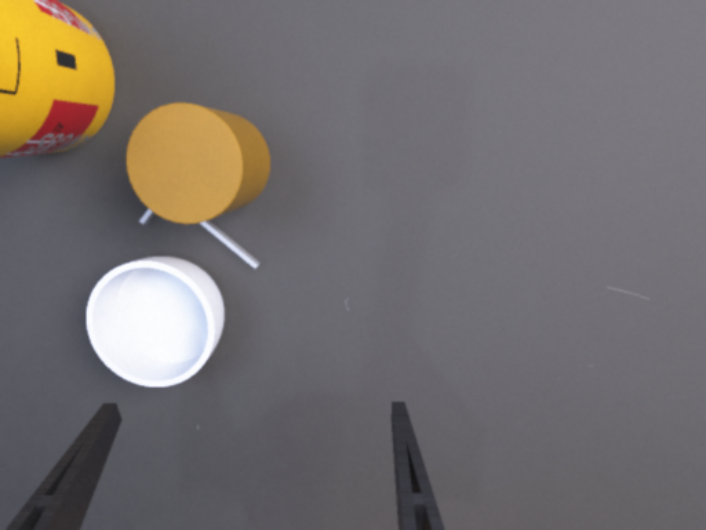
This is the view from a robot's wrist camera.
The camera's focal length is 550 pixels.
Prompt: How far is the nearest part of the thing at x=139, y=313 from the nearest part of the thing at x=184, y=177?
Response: about 1.9 centimeters

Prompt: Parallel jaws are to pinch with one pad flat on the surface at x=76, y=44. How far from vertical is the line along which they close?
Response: about 87 deg

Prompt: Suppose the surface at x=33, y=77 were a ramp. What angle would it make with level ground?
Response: about 88 deg

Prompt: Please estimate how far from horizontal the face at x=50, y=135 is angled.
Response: about 87 deg

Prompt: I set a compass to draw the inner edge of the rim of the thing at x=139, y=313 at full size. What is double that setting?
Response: about 4.0 centimeters

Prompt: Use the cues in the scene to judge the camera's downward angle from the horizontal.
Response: about 78 deg

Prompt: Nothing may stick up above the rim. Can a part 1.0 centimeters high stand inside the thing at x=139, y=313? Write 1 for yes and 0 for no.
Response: 1

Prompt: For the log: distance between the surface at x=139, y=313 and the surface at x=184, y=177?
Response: about 6.8 centimeters

